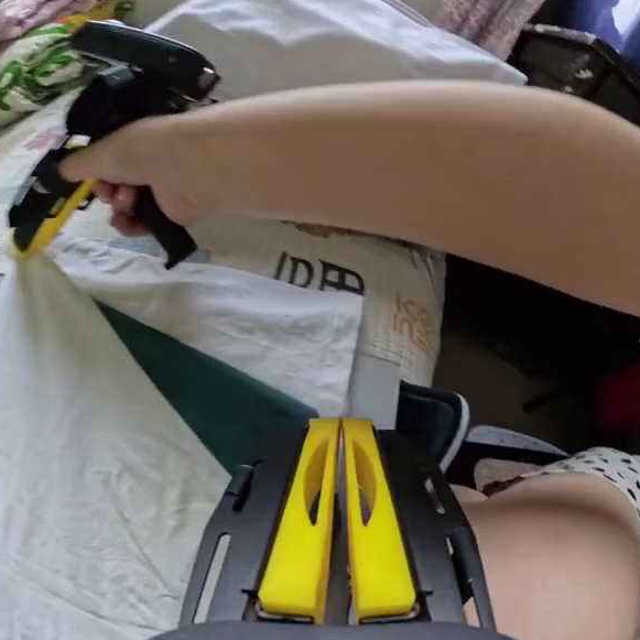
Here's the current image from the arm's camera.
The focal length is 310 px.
So which is further, point (172, 420) or point (141, 518)?
A: point (172, 420)
B: point (141, 518)
A
How far away from the viewer does point (75, 516) sit?
A: 14.0 cm
B: 25.0 cm
C: 7.8 cm
D: 44.7 cm
B
how far between point (120, 372) and point (141, 518)
A: 18.4 cm
B: 9.2 cm
A
Estimate depth: point (100, 344).
A: 17.8 cm
B: 8.6 cm
C: 36.8 cm
D: 76.0 cm
C
